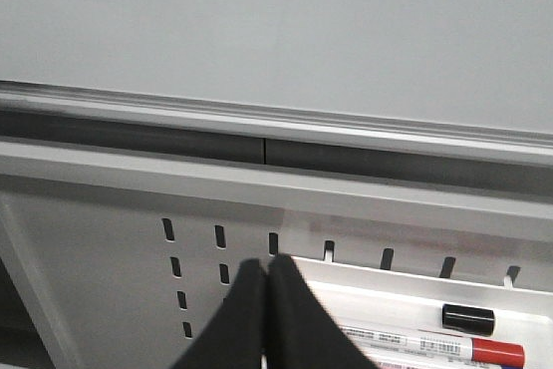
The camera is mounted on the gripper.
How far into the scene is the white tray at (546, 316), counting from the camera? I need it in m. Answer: 0.323 m from the camera.
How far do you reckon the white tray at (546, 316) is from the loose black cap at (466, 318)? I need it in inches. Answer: 2.0 in or so.
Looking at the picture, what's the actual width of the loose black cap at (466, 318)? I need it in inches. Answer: My estimate is 0.6 in.
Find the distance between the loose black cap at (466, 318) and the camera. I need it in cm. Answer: The depth is 32.6 cm.
